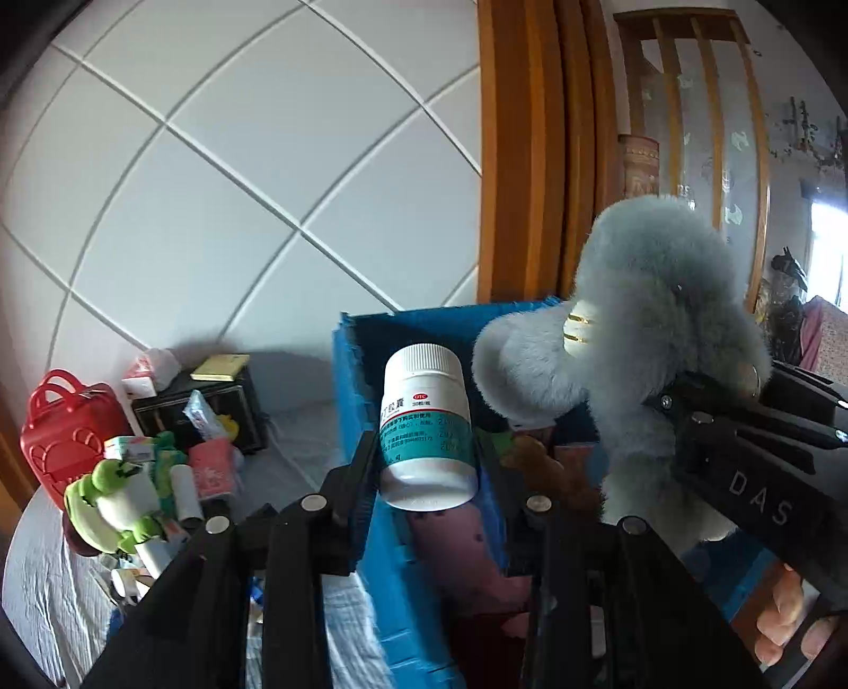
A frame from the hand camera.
Would a robot that believes the white pill bottle seen at <428, 472> is further right than the grey furry toy in this view be mistaken?
Answer:
Yes.
Putting the grey furry toy into the spot the white pill bottle seen at <428, 472> currently occupies means moving it which way in the image, left or right?
Answer:
Left.
Sorting the grey furry toy and the white pill bottle seen at <428, 472> by pixel row counted from the top, largest first, which ends up first in the list: the grey furry toy or the white pill bottle seen at <428, 472>?
Answer:
The white pill bottle.
